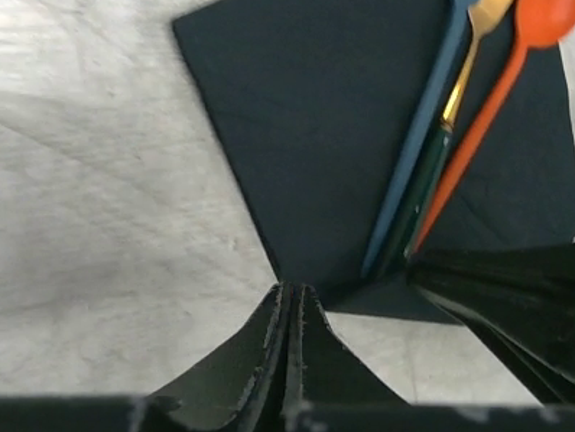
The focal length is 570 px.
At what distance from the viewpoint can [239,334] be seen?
0.107 metres

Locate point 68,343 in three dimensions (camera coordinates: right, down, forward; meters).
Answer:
(-0.076, 0.044, 0.199)

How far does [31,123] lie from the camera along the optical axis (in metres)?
0.182

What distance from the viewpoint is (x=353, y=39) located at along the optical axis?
23.6 centimetres

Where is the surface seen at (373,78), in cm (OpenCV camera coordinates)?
(3.7, -5.9, 24.4)

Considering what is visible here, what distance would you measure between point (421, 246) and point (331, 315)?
2.25 inches

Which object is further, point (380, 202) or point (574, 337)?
point (380, 202)

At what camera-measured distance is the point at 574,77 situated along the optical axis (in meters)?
0.314

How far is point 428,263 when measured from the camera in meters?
0.228

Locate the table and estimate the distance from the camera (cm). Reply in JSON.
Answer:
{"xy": [2, 166], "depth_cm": 18.0}

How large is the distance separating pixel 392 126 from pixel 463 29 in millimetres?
55

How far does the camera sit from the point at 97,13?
0.186m

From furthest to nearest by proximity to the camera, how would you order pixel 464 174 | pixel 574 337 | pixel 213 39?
1. pixel 464 174
2. pixel 213 39
3. pixel 574 337

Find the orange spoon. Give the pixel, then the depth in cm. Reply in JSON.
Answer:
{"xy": [503, 87], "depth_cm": 27.4}

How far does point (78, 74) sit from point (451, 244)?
0.189m

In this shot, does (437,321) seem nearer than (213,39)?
No

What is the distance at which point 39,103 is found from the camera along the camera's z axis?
0.599 feet

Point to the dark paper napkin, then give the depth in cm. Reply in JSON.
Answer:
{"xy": [320, 93], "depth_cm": 23.2}

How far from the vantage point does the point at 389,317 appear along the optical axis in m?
0.272

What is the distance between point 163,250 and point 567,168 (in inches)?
9.45
